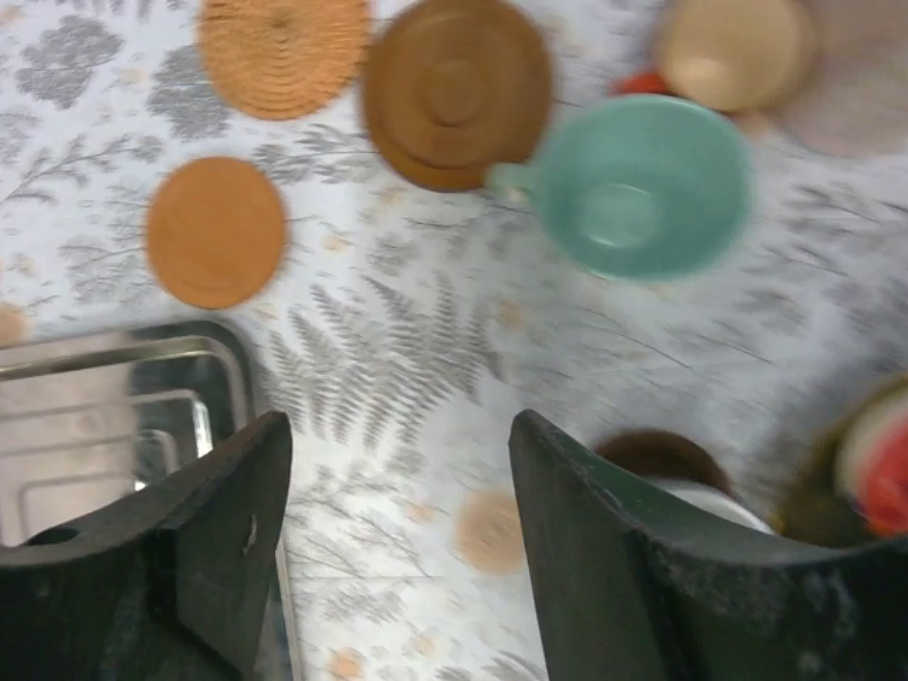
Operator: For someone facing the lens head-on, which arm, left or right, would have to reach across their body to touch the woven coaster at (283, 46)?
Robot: Left
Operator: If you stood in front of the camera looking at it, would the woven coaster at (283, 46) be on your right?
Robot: Yes
